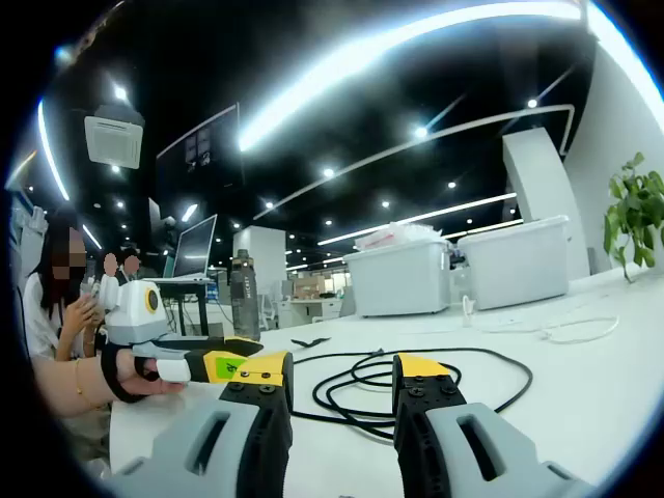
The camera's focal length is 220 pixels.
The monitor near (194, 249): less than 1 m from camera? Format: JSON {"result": true}
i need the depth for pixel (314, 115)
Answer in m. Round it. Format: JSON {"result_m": 2.5}
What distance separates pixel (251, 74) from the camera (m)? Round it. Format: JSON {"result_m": 1.6}
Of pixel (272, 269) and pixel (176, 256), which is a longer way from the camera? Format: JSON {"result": "pixel (272, 269)"}
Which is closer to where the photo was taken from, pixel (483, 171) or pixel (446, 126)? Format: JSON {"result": "pixel (446, 126)"}
